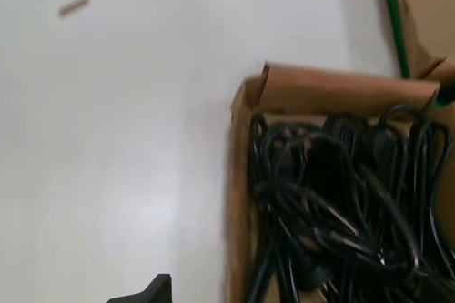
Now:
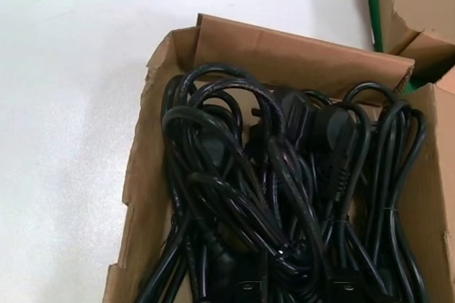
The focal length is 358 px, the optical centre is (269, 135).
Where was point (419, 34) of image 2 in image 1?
[442, 61]
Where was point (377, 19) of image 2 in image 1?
[402, 46]
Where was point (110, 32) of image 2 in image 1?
[187, 78]
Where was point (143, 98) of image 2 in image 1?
[231, 136]
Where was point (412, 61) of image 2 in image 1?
[438, 83]
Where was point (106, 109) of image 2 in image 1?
[192, 143]
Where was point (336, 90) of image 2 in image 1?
[373, 111]
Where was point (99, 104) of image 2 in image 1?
[187, 139]
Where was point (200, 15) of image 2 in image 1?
[267, 65]
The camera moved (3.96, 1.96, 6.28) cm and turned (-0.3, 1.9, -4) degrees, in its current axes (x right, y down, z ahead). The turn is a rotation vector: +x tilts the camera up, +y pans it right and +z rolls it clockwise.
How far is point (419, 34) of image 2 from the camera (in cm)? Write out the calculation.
In image 1: (442, 61)
Lens distortion: small
Without the rotation = (442, 61) rotated by (0.3, -1.9, 4) degrees = (432, 72)
Shift in y = 72 - 34 = 38 px
Pixels from centre = 72 - 135 = -63 px
Depth = (focal length * move down - pixels from centre * move ahead) / shift = (358 * 1.96 - (-63) * 6.28) / 38 = (701.68 - (-395.64)) / 38 = 1097.32 / 38 = 28.9 cm
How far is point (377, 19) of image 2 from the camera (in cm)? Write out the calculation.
In image 1: (402, 46)
Lens distortion: small
Without the rotation = (402, 46) rotated by (0.3, -1.9, 4) degrees = (395, 54)
Shift in y = 54 - 19 = 35 px
Pixels from centre = 54 - 135 = -81 px
Depth = (focal length * move down - pixels from centre * move ahead) / shift = (358 * 1.96 - (-81) * 6.28) / 35 = (701.68 - (-508.68)) / 35 = 1210.36 / 35 = 34.6 cm
